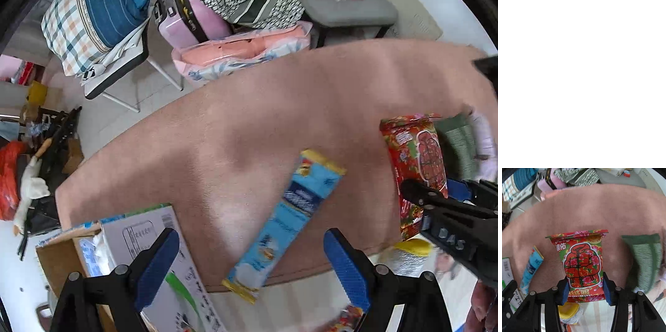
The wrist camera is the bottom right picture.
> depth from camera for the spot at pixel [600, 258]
97 millimetres
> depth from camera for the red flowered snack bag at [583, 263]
97 millimetres
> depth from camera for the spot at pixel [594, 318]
145 millimetres
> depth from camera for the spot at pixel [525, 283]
150 millimetres
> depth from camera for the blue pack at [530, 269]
148 millimetres
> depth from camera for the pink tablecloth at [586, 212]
126 millimetres
